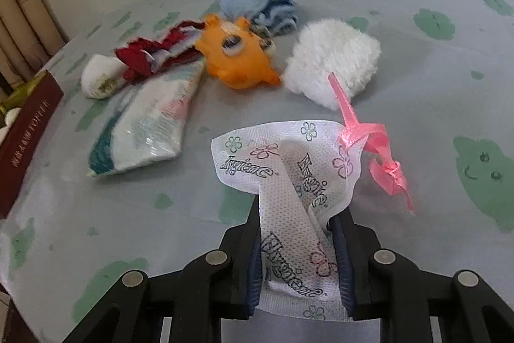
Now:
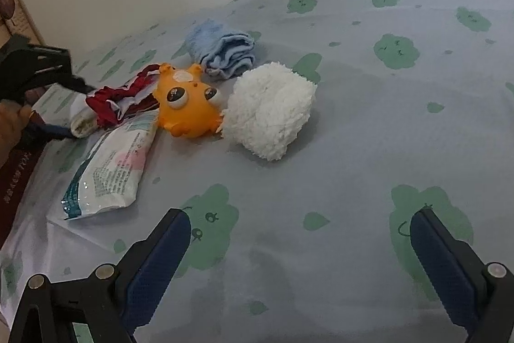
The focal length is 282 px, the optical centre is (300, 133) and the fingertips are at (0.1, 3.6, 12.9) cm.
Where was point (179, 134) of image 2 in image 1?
[233, 82]
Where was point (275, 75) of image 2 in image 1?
[340, 28]
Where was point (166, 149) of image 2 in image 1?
[210, 100]
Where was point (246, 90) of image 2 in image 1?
[314, 39]
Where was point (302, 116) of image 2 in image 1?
[372, 67]
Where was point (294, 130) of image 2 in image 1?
[364, 80]
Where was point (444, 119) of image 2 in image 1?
[487, 85]
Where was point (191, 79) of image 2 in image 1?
[240, 31]
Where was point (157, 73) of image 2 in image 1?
[191, 29]
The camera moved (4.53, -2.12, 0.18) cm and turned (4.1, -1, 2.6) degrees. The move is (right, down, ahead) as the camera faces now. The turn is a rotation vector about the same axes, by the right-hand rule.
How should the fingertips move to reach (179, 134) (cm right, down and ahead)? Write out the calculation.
Match in image 1: (233, 82)
Lens distortion: too large to triangulate
Depth ~ 19.6 cm
Right of the camera ~ -9.0 cm
Down from the camera ~ 0.1 cm
From the fingertips = (right, down, depth) - fingertips = (-9.0, 0.1, 19.6) - (0.1, 3.6, 12.9) = (-9.1, -3.5, 6.7) cm
Between the fingers? no
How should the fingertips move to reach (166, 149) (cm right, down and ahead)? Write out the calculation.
Match in image 1: (210, 100)
Lens distortion: too large to triangulate
Depth ~ 22.3 cm
Right of the camera ~ -11.6 cm
Down from the camera ~ 1.4 cm
From the fingertips = (right, down, depth) - fingertips = (-11.6, 1.4, 22.3) - (0.1, 3.6, 12.9) = (-11.7, -2.2, 9.4) cm
Between the fingers? no
